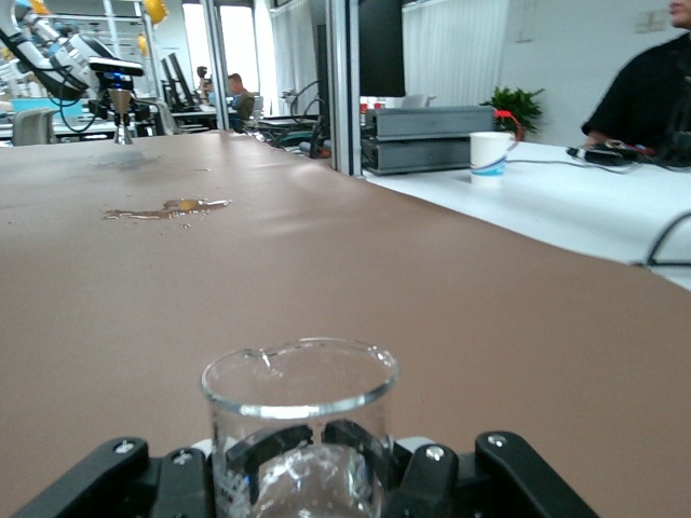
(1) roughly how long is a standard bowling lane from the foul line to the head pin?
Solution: it's about 60 feet, or roughly 18 meters.
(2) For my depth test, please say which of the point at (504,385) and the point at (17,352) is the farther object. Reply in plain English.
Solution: Of the point at (504,385) and the point at (17,352), the camera is farther from the point at (17,352).
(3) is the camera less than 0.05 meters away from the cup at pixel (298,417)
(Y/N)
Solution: N
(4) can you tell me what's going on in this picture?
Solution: a black gripper holds a clear glass beaker over a brown tabletop with a small puddle on it, with a robot arm, a white table and a couple of people in the background.
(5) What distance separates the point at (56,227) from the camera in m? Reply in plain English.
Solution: The distance between the camera and the point at (56,227) comes out to 0.535 meters.
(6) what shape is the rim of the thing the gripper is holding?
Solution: its rim is round.
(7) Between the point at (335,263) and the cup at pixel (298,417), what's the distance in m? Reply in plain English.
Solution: Measured in 3D, the distance from the point at (335,263) to the cup at pixel (298,417) is 0.298 meters.
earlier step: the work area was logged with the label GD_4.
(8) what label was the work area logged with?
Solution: the work area was logged as GD_4.
